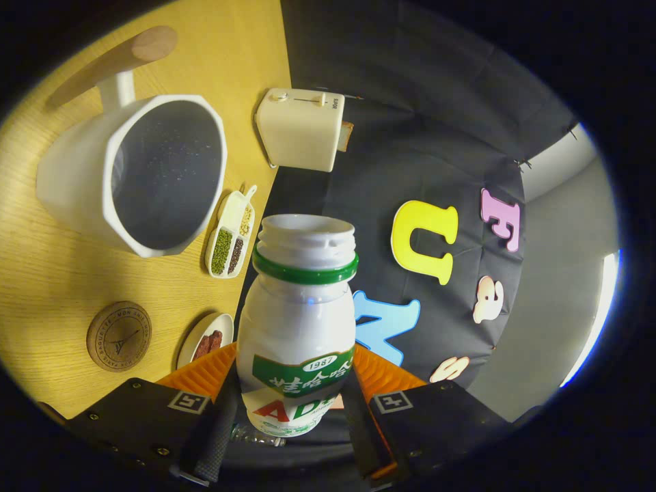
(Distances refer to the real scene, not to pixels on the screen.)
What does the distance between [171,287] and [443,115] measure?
1280 millimetres

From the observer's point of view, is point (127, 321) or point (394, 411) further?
point (127, 321)

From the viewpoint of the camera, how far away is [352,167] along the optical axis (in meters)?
0.795

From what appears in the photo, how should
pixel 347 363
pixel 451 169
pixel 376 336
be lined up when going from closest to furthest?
pixel 347 363 → pixel 376 336 → pixel 451 169

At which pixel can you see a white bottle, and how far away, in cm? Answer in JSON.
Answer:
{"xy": [297, 328], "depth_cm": 7.9}

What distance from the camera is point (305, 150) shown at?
462mm

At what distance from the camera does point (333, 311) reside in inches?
3.37

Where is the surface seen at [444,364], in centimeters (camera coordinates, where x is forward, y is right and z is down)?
(76.6, 54.9, 58.5)

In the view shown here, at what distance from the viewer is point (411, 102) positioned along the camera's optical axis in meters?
0.788

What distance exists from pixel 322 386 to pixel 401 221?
78.5 centimetres

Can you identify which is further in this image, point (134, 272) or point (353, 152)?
point (353, 152)

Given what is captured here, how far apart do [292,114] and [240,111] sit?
99 mm

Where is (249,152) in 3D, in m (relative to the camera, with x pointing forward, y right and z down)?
(0.401, -0.152, -0.223)

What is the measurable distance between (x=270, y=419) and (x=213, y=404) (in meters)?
0.058

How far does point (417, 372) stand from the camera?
2.442ft

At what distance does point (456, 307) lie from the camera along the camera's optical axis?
800 mm

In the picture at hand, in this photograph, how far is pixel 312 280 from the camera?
0.257ft

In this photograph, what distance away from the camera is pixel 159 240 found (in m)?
0.084
